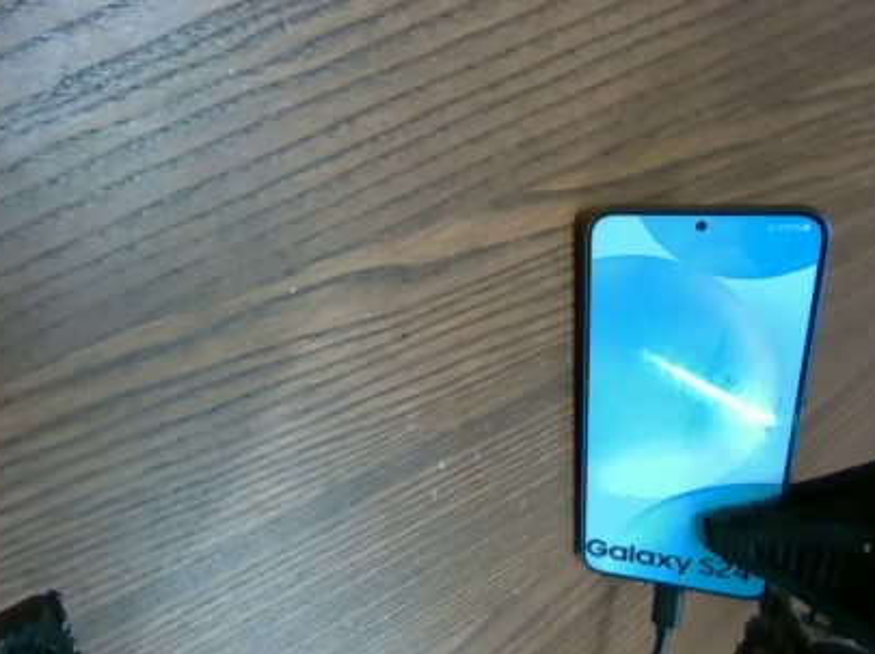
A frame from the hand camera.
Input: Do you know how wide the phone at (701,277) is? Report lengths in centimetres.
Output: 7.7cm
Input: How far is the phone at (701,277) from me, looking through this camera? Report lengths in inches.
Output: 9.3in
